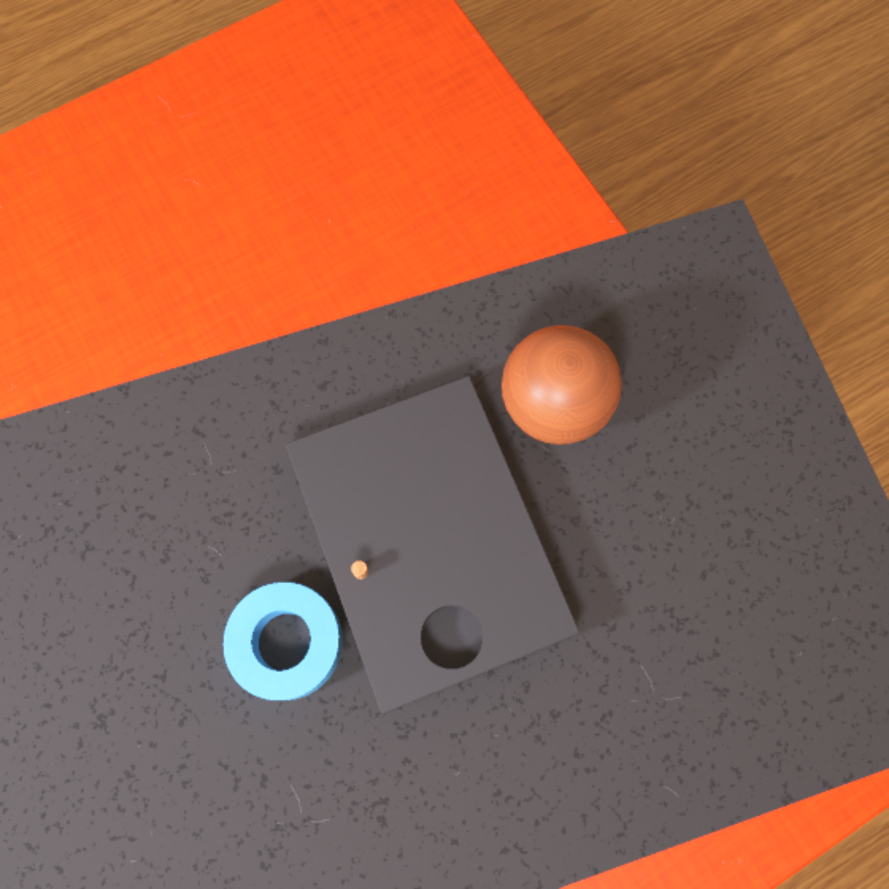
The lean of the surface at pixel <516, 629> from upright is 90 deg.
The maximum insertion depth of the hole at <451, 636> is 0.015 m.
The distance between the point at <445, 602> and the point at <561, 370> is 0.139 m.
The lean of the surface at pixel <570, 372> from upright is 82 deg.
